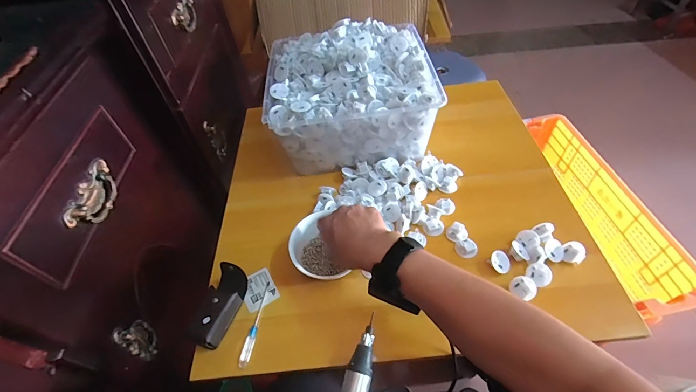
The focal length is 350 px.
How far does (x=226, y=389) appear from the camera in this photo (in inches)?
26.65

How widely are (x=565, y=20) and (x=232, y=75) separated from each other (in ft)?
6.491

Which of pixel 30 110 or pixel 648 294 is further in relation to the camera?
pixel 648 294

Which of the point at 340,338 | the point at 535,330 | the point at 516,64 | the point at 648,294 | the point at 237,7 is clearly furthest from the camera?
the point at 516,64

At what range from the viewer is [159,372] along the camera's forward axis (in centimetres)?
53.8

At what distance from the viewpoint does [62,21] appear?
14.22 inches

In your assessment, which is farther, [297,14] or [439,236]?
[297,14]

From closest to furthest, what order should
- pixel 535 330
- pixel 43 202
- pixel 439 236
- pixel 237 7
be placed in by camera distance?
pixel 535 330
pixel 43 202
pixel 439 236
pixel 237 7

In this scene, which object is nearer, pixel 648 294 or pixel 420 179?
pixel 420 179

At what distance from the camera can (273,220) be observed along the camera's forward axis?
0.621 m

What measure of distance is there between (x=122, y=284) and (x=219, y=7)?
1.905 feet

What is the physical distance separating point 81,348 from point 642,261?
104.6 cm

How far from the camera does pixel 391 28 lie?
66.9cm

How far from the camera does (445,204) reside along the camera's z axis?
0.576 m

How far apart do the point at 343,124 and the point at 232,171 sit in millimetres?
273

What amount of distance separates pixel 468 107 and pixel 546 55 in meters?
1.116

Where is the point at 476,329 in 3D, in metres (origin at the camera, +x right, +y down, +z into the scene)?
(0.119, 0.124, 0.318)

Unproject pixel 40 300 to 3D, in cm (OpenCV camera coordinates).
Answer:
(-29.2, 10.0, 33.3)

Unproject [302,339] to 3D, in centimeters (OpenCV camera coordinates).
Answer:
(-6.4, 20.1, 48.2)

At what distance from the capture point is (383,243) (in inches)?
15.49

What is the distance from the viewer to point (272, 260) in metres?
0.558

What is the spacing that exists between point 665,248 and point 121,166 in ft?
3.303

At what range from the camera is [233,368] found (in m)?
0.457
